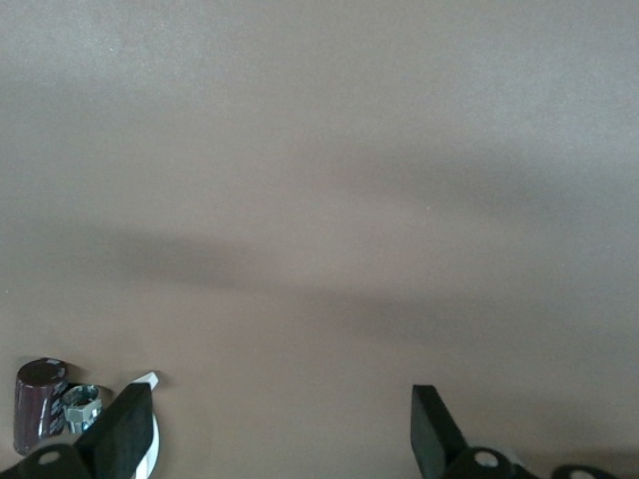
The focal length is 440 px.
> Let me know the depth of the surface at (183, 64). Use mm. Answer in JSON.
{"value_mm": 244}
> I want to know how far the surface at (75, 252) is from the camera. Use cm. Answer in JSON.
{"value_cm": 27.7}
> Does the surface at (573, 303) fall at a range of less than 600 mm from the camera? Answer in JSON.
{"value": true}
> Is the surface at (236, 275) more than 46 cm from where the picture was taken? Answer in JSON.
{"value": false}
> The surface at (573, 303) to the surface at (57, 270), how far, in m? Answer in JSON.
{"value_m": 0.339}
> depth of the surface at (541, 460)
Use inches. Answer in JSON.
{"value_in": 13.0}
